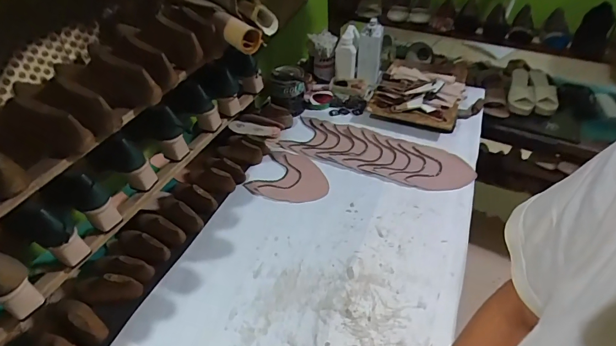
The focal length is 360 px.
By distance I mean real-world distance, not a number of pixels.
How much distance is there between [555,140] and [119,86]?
139.4 centimetres

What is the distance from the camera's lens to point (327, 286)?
0.737m

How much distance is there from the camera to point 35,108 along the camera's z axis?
56.2 centimetres

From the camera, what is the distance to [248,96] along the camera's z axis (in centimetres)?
108.0

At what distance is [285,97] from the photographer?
3.604 ft

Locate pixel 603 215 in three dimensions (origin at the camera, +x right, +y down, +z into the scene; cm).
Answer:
(20.0, 2.9, 24.4)

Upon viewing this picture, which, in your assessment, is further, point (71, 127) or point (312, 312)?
point (312, 312)

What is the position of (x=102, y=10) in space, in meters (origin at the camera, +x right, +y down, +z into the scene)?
(-0.531, -0.420, 0.931)

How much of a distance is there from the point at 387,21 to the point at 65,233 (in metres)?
1.180

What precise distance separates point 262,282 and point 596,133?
1.356 m

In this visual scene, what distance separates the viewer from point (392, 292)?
2.394ft

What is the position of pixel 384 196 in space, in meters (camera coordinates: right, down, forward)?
(0.191, 0.060, 0.903)

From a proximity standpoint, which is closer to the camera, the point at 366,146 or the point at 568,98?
the point at 366,146

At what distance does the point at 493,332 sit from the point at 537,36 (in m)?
1.215

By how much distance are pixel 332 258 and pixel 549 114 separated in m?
1.066

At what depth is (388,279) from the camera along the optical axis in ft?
2.457

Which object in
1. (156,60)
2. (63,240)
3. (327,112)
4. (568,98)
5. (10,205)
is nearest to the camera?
(10,205)

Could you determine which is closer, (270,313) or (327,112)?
(270,313)

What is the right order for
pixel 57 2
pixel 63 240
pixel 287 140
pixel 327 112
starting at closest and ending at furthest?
pixel 63 240, pixel 57 2, pixel 287 140, pixel 327 112

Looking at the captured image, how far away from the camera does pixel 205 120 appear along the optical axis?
0.916m

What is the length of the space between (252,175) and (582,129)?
124.6cm

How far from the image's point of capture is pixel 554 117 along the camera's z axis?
1.325 m

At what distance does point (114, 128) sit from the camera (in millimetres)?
631
